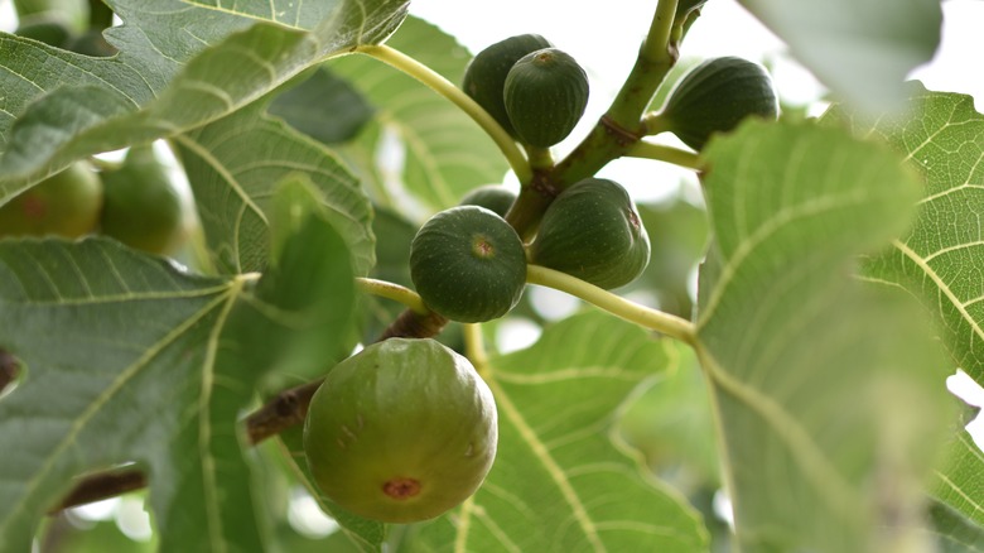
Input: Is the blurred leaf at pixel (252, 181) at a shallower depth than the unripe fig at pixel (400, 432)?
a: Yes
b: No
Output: b
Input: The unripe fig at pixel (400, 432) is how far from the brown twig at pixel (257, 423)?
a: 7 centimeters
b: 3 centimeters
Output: a
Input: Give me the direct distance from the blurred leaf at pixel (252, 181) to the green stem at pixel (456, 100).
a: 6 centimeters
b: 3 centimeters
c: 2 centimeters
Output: a
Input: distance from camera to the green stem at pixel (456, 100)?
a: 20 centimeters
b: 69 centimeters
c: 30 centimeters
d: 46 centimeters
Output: d
